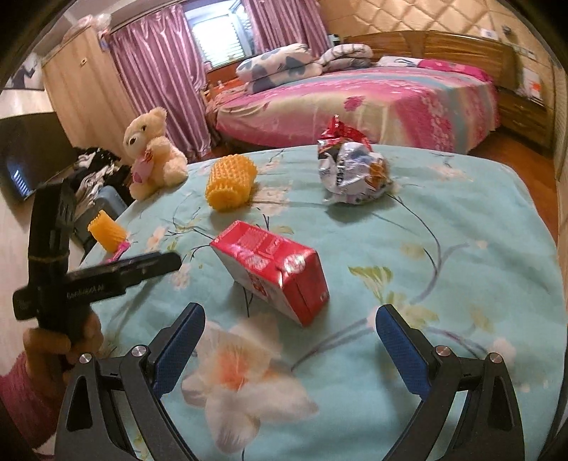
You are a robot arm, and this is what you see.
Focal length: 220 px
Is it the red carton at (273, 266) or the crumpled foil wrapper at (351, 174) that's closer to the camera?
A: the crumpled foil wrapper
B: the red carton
B
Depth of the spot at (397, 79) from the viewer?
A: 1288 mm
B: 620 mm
B
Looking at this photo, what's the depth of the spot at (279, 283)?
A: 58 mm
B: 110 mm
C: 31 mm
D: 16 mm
B
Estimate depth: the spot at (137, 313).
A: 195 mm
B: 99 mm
A
